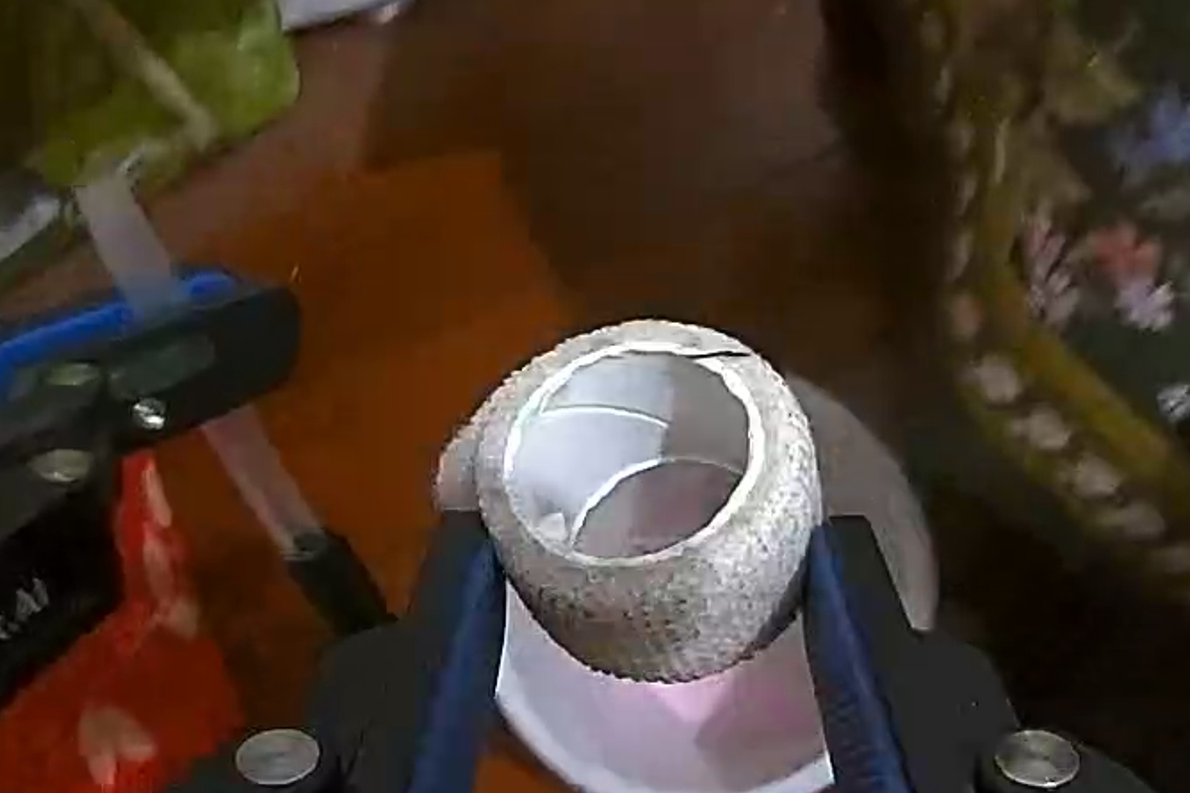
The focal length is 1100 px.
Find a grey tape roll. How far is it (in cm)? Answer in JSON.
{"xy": [636, 473], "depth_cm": 12.9}
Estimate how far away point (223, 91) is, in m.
0.73
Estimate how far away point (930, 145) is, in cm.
31.8
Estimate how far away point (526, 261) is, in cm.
70.1
